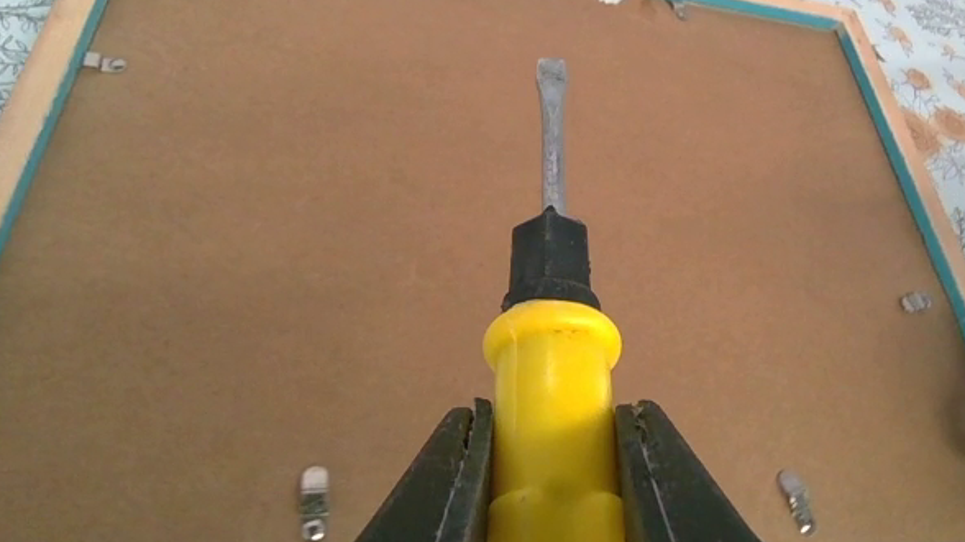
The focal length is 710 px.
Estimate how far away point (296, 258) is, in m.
0.28
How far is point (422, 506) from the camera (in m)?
0.07
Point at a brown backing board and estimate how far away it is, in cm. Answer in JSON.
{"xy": [253, 261], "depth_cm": 27.3}
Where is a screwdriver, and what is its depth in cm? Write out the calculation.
Pixel: (553, 344)
Endpoints: (492, 322), (610, 320)
Span in the image = √((610 − 492)² + (322 − 320)²) = 118 px
Physical span ≈ 1.6 cm
Depth = focal length × physical span / span in the image = 710 × 1.6 / 118 = 9.6 cm
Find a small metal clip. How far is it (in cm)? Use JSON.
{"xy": [317, 475], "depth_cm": 23.5}
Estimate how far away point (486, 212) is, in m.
0.31
